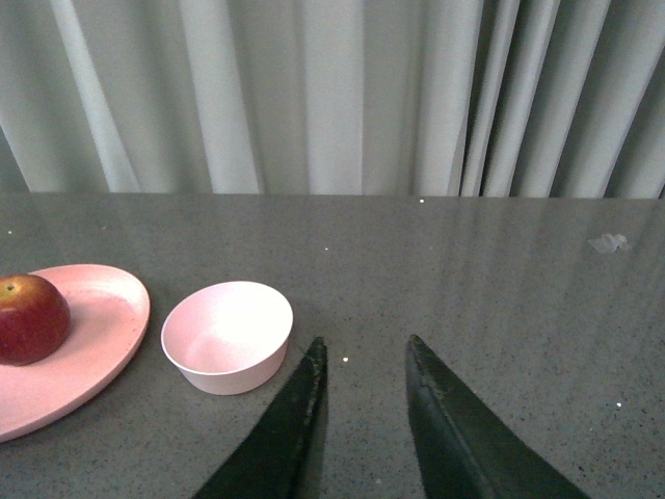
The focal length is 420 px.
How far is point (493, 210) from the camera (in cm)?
67.9
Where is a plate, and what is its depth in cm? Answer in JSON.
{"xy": [99, 348], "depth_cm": 41.4}
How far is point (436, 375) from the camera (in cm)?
8.2
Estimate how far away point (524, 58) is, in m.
0.57
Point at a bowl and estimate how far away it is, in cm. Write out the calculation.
Position in the image: (225, 338)
Opposite edges: (185, 377), (278, 291)
Apparent span = sqrt((278 - 185)**2 + (377 - 291)**2) = 127 px
Real span ~ 12.1 cm
Distance from the camera = focal length * real span / apparent span = 420 * 12.1 / 127 = 40.0 cm
